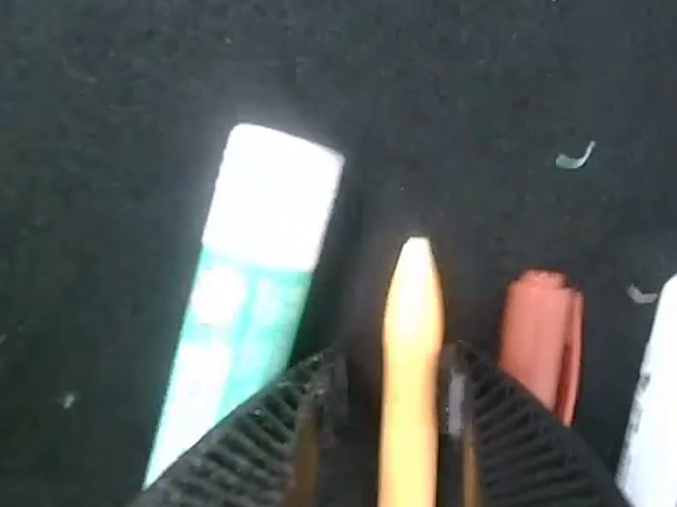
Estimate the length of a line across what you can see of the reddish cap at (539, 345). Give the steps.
Actual span ≈ 1.6 cm
Edge pixels: (501, 342), (581, 350)
Span in pixels = √((581 − 501)² + (350 − 342)²) = 80 px
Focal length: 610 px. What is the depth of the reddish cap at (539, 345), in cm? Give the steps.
Depth = focal length × actual span / span in pixels = 610 × 1.6 / 80 = 12.2 cm
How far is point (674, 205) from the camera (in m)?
0.121
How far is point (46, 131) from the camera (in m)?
0.118
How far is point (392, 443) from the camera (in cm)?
12.0
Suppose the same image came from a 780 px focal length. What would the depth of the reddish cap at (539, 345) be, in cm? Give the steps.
Depth = focal length × actual span / span in pixels = 780 × 1.6 / 80 = 15.6 cm
